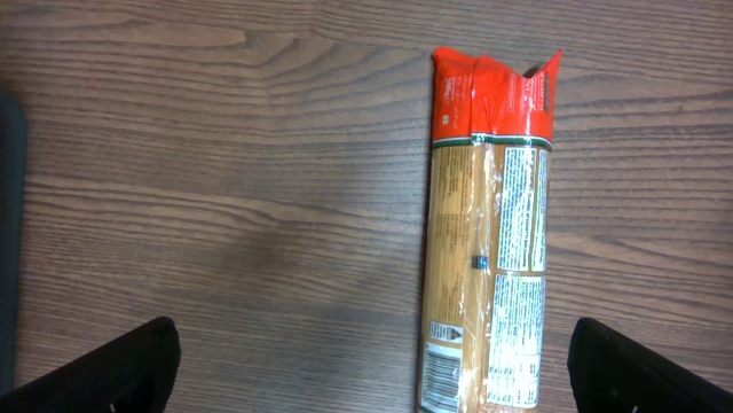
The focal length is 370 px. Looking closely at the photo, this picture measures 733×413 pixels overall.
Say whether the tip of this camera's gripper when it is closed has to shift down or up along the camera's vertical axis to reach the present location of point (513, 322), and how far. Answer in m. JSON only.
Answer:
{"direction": "down", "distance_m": 0.036}

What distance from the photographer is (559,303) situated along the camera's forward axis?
27.0cm

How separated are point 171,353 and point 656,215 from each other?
31.8 cm

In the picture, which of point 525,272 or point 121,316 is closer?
point 525,272

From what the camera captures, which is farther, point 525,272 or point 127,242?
point 127,242

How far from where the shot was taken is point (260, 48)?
0.896 feet

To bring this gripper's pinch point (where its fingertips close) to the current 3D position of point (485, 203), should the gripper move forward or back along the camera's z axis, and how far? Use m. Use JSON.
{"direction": "forward", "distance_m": 0.133}

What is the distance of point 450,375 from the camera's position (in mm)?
236

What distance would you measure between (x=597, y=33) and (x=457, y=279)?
21.1 centimetres

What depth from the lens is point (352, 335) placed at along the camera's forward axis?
0.27 m

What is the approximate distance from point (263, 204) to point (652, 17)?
0.32m

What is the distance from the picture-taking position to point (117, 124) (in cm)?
27.4

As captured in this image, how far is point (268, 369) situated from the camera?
27.1cm

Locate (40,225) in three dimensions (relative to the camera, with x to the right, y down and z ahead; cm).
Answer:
(-24.4, 1.3, 27.4)

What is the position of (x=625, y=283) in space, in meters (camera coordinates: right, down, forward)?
(0.188, 0.055, 0.270)

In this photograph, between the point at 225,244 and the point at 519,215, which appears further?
the point at 225,244

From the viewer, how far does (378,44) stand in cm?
27.3

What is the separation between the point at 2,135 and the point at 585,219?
16.78 inches

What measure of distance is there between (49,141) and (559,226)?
15.05 inches

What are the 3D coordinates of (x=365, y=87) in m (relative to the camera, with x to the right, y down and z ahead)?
(-0.002, -0.088, 0.272)

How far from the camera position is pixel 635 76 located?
0.27 meters

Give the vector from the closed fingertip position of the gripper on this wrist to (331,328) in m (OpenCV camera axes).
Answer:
(-0.026, 0.054, 0.176)

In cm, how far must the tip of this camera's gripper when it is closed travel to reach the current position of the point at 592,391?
5.2

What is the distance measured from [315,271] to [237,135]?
0.11 m

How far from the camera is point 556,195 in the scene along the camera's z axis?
0.27 meters
